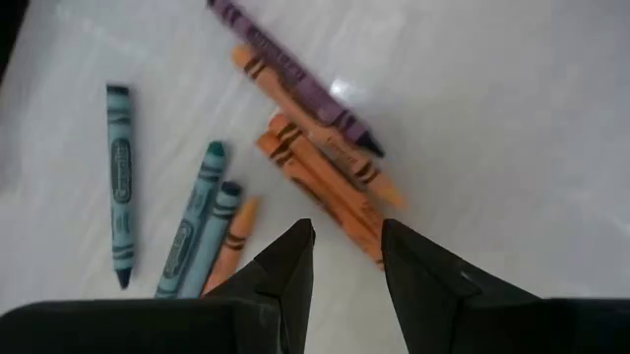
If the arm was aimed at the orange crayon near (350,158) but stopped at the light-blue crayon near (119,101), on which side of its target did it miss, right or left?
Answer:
Left.
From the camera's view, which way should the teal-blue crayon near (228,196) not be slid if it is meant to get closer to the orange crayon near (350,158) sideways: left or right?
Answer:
Left.
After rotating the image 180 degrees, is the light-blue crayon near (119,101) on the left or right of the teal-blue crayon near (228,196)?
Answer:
Right.
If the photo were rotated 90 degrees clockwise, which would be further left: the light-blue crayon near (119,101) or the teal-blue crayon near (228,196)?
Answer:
The teal-blue crayon.
